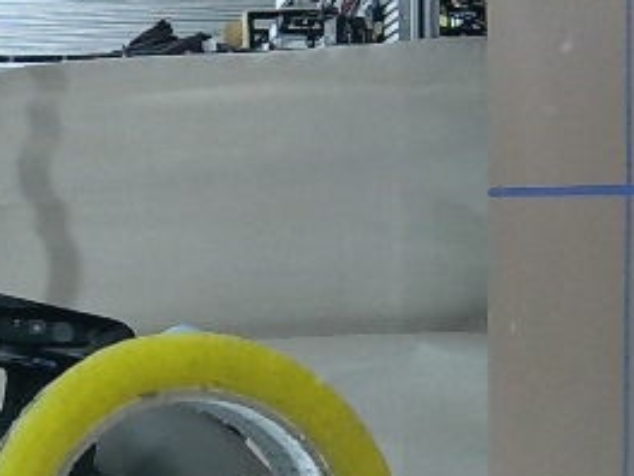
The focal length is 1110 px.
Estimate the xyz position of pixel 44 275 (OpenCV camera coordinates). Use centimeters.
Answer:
(-47.8, 6.5, 190.6)

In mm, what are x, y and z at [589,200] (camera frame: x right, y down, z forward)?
(255, -35, 1092)

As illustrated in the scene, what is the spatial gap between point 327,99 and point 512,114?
0.688m

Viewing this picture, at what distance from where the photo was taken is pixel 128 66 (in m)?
1.930

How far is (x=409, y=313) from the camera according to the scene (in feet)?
6.491

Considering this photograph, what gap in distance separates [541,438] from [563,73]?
1.269 ft

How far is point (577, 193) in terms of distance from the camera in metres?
1.118

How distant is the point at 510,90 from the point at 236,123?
723 mm

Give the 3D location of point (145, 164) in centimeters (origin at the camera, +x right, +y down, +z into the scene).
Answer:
(-30.0, -12.9, 192.3)

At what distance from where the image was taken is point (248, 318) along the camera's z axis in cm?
194.4

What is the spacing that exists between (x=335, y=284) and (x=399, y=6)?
51.1 cm

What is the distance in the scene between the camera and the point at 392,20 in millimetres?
2044

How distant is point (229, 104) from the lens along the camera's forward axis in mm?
1938

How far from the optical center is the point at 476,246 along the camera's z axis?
1.988 meters

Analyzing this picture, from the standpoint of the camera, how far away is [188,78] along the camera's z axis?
1.935 metres

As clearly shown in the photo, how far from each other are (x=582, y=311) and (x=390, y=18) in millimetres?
1064

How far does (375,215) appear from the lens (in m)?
1.966
